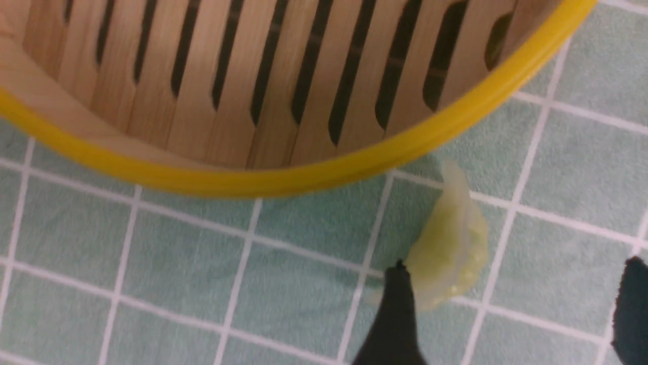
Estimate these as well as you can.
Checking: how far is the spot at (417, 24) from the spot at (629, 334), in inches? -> Around 4.1 inches
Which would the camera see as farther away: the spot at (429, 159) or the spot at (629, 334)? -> The spot at (429, 159)
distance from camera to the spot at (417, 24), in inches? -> Around 5.8 inches
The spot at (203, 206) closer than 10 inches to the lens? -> Yes
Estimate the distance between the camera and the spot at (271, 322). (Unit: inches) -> Around 7.4 inches
